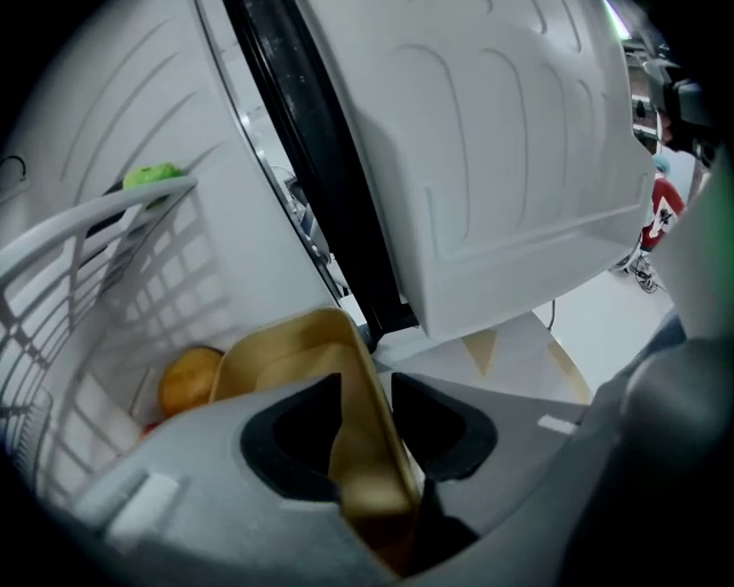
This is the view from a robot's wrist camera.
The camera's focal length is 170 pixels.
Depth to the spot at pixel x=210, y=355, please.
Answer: 5.2 inches.
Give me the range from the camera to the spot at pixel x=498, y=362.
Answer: 5.9 inches.
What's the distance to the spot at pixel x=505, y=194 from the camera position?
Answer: Close to 4.2 inches.
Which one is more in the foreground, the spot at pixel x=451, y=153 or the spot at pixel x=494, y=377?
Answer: The spot at pixel x=451, y=153 is closer.
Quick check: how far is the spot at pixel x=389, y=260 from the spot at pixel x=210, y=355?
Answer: I'd say 7.7 inches.
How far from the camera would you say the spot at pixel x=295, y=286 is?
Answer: 4.9 inches from the camera.
